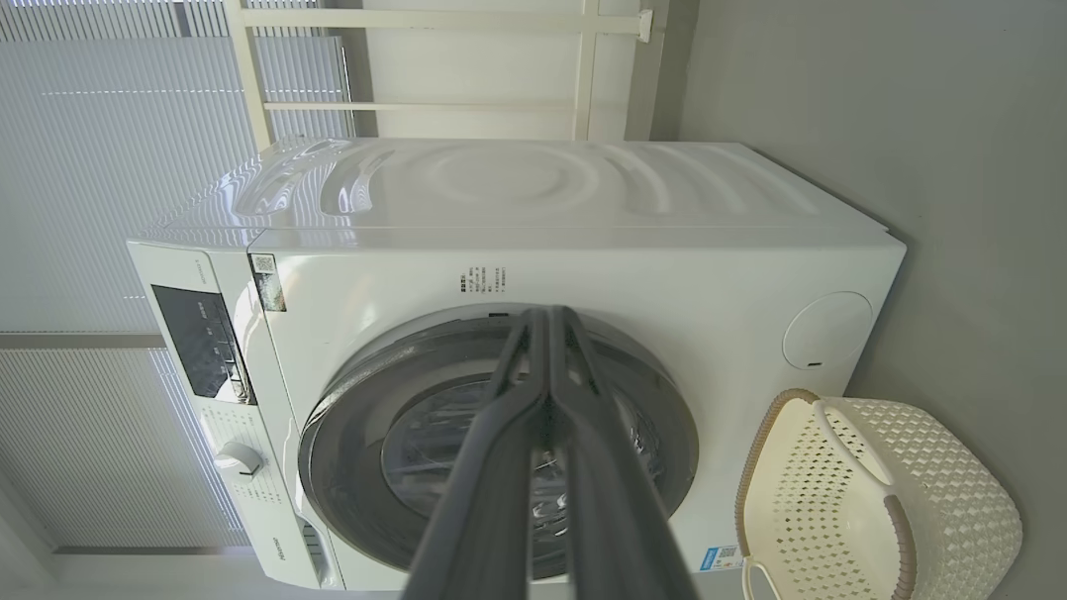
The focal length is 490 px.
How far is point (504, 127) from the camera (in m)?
1.160
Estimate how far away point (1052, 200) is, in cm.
36.9
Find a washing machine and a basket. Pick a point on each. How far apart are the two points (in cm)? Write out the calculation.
Washing machine: at (346, 271), depth: about 45.5 cm
Basket: at (834, 499), depth: about 59.4 cm
Offset across the image: about 62.4 cm
Depth offset = 59.4 - 45.5 = 13.9 cm
Total distance = sqrt(offset across the image^2 + depth offset^2) = sqrt(62.4^2 + 13.9^2) = 63.9 cm
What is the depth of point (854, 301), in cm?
51.2
